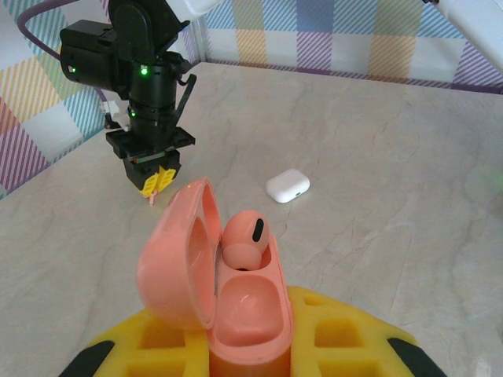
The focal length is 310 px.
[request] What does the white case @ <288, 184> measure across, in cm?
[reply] 5.8 cm
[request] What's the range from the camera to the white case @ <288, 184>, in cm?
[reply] 43.1 cm
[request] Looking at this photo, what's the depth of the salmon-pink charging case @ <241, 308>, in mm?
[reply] 76 mm
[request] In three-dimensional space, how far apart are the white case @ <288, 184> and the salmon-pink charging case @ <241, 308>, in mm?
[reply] 361 mm
